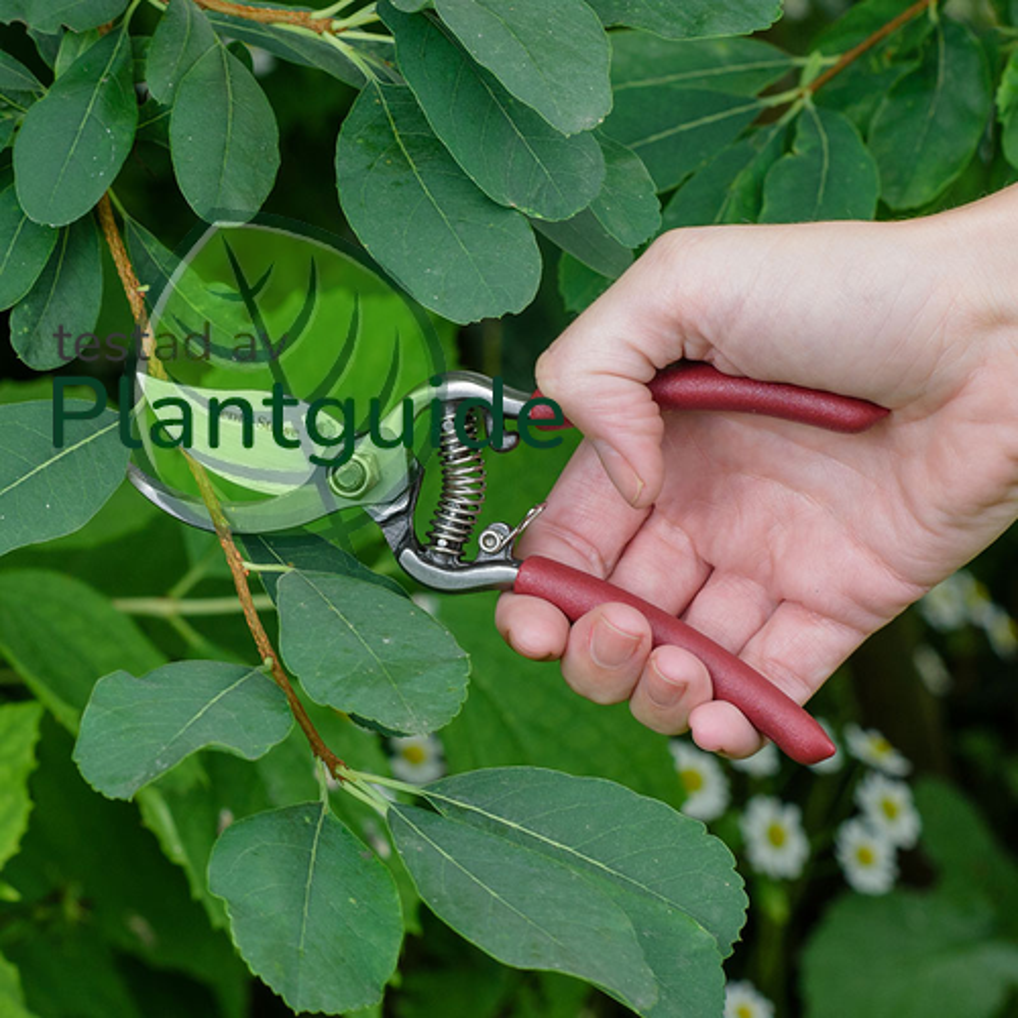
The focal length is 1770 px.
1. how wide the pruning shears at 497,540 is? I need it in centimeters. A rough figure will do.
Around 6 cm
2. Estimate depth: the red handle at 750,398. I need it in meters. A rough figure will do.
Around 0.51 m
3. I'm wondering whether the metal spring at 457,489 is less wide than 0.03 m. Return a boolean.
True
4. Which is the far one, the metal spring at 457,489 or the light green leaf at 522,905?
The metal spring
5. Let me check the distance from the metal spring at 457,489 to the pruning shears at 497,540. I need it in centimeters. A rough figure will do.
Around 2 cm
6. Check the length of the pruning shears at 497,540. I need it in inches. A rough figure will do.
Around 8 in
